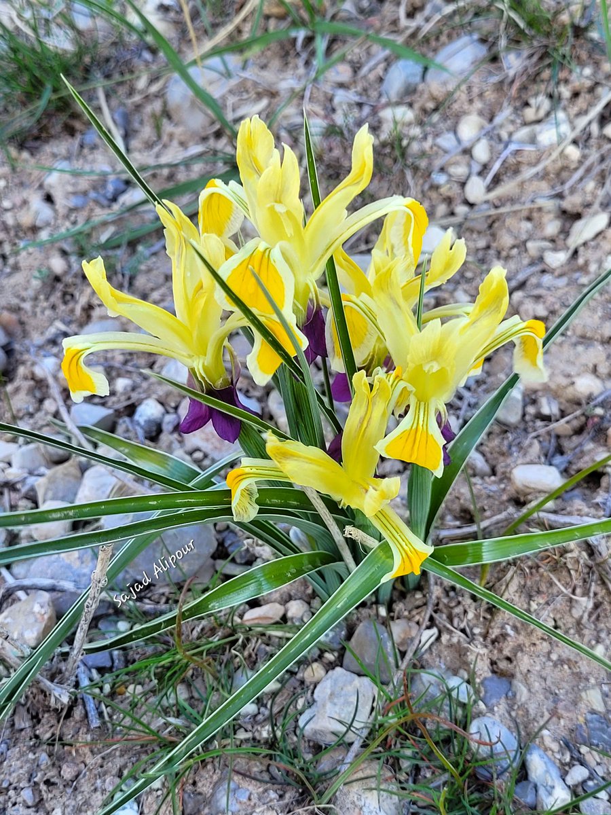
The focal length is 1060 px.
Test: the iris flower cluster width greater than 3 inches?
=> yep
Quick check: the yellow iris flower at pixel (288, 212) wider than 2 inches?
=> yep
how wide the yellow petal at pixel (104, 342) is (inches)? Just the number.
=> 0.8
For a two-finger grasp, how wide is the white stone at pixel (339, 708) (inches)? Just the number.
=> 1.2
